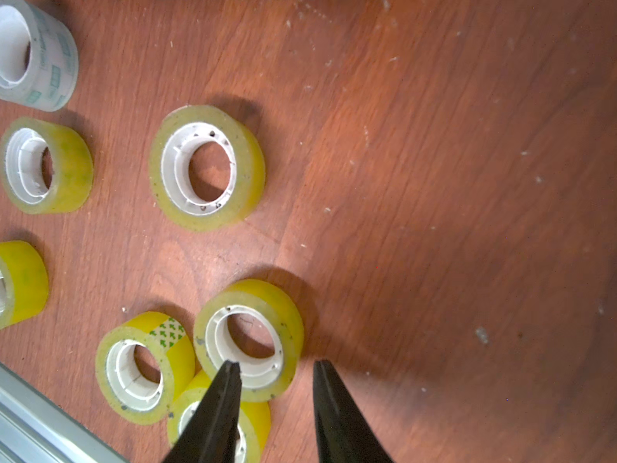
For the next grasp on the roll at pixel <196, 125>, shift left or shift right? left
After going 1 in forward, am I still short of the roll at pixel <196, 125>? yep
